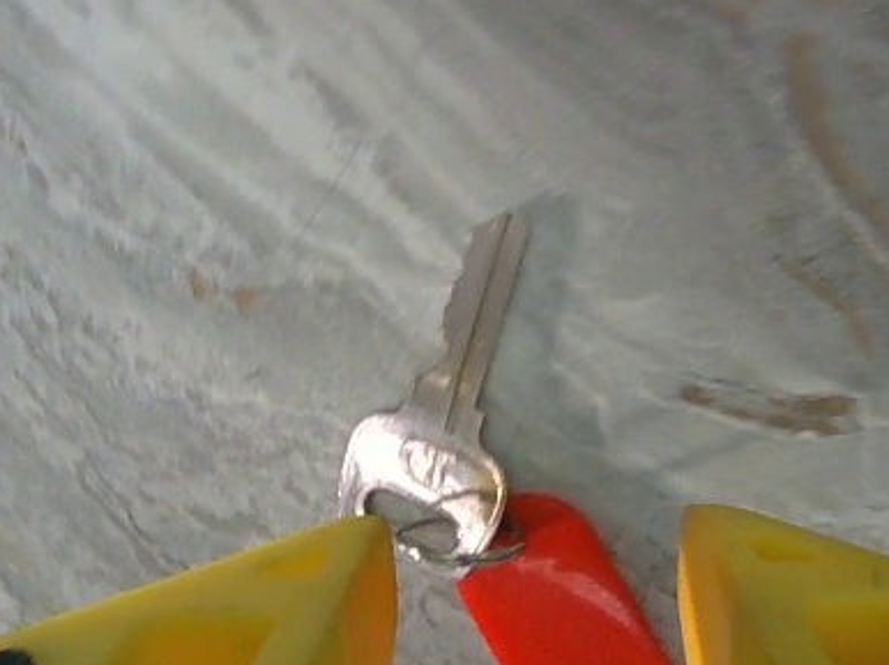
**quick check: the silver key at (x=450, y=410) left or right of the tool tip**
left

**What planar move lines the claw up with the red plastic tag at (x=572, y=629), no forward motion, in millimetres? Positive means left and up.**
-5, -35

